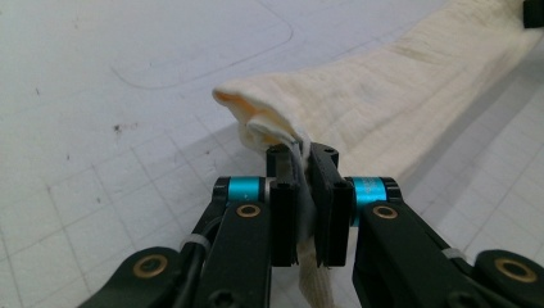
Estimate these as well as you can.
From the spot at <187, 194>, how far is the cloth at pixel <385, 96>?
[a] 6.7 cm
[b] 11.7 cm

b

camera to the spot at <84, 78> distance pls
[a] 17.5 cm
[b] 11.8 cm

a

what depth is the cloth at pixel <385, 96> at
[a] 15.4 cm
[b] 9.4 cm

a

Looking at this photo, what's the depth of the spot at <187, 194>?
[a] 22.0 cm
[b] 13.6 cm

b

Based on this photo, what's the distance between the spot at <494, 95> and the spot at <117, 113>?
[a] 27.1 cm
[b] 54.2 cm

a

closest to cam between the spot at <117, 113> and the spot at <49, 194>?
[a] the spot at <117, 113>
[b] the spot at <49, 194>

b

